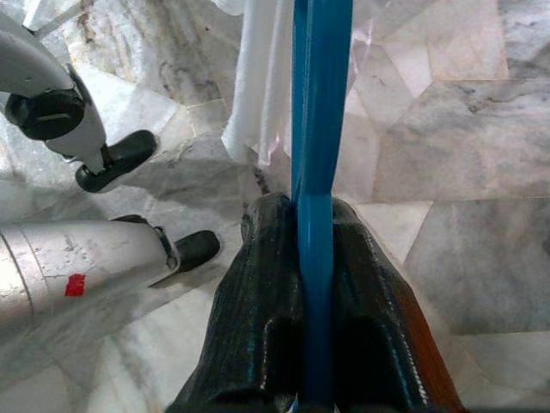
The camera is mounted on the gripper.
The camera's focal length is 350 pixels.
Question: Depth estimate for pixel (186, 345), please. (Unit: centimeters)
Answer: That's 71.2 cm.

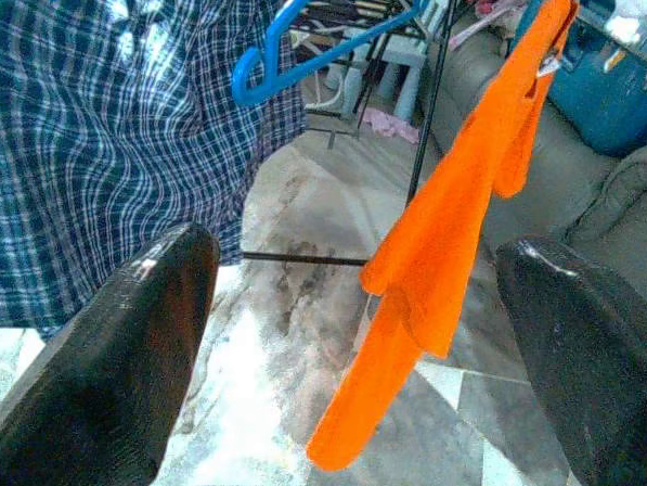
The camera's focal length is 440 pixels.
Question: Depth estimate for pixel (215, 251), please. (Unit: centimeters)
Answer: That's 10.3 cm.

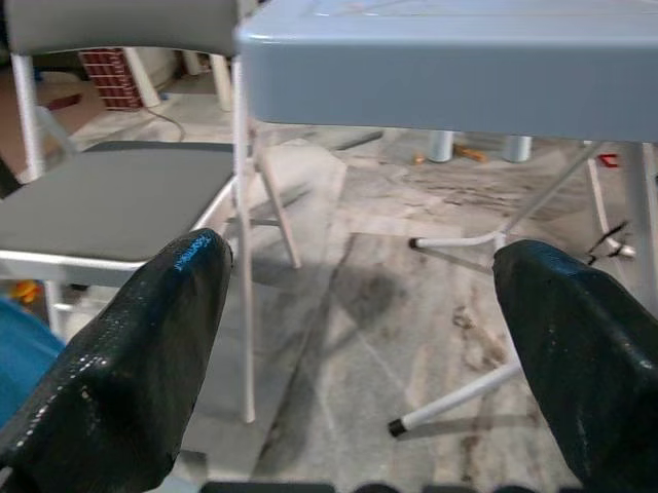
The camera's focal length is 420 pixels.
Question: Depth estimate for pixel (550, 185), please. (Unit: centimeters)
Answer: That's 81.7 cm.

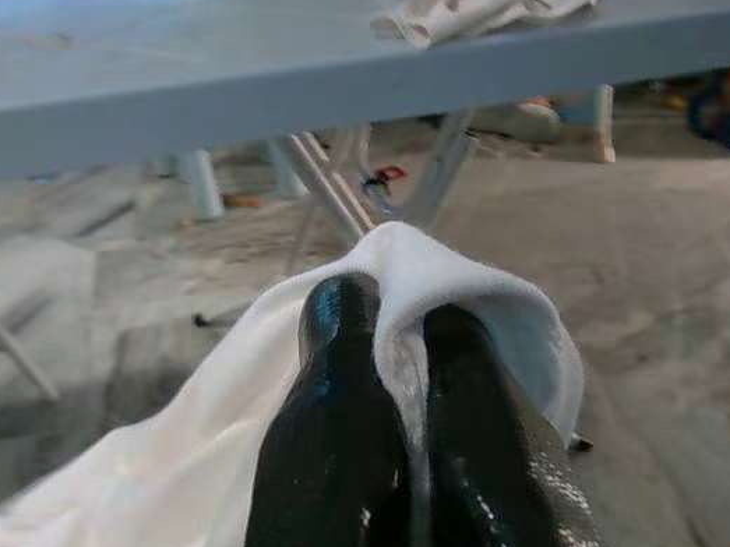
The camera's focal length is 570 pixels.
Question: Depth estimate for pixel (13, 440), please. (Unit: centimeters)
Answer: That's 98.3 cm.

